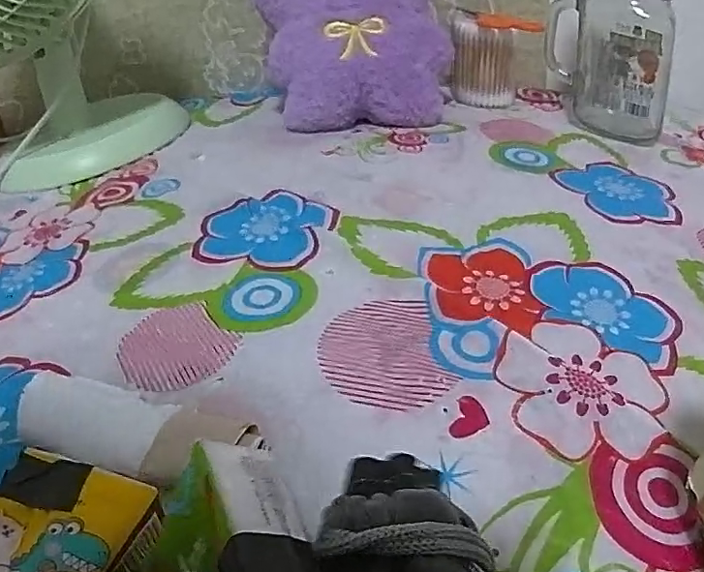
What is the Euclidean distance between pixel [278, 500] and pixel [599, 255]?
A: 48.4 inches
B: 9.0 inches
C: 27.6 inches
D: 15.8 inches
B
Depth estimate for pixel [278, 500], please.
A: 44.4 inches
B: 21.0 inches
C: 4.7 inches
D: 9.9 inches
C
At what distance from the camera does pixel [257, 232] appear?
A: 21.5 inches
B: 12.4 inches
B
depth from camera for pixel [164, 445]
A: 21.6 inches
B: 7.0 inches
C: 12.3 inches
B
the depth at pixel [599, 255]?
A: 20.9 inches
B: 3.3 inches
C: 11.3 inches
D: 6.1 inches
C
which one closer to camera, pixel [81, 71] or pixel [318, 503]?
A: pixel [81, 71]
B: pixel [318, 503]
B
